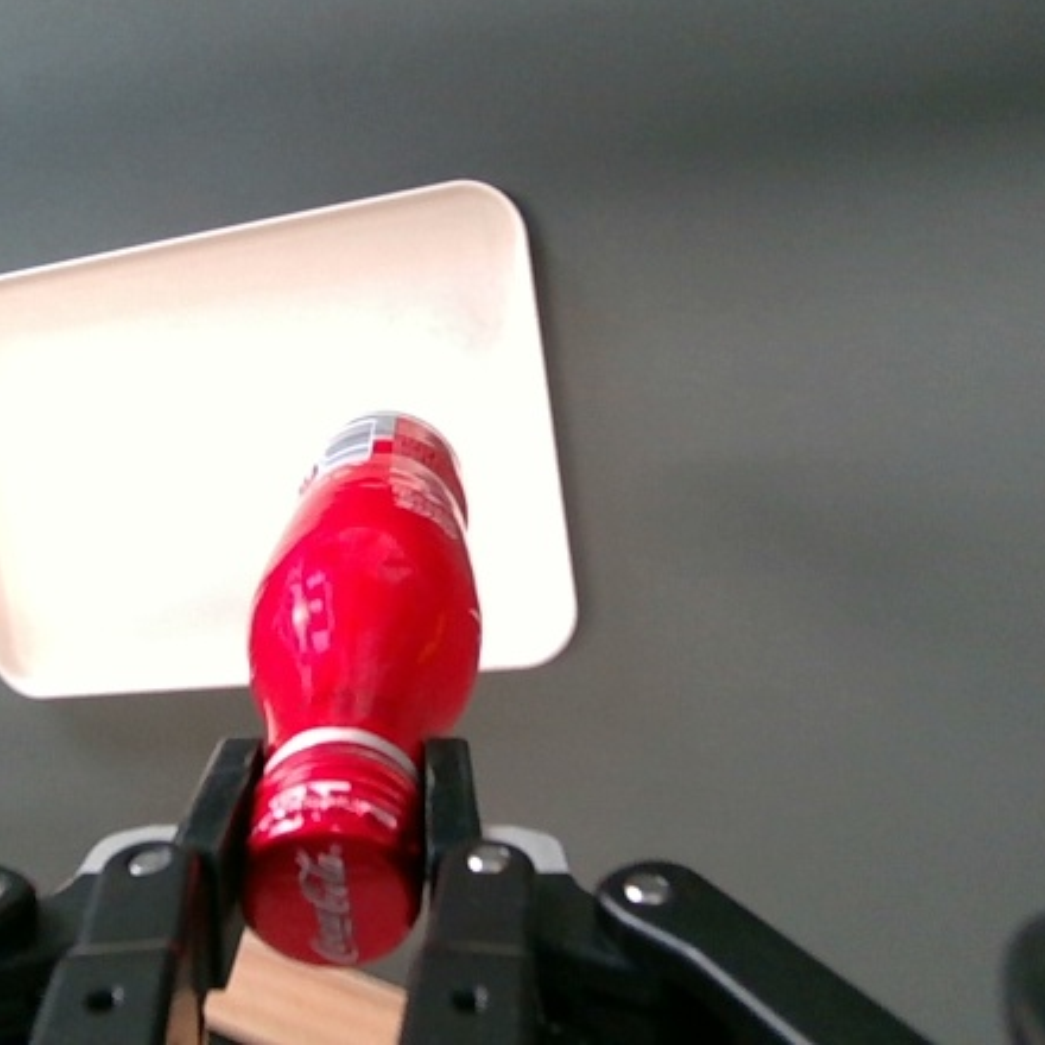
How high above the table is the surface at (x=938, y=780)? 0.0 centimeters
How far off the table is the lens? 48.6 centimeters
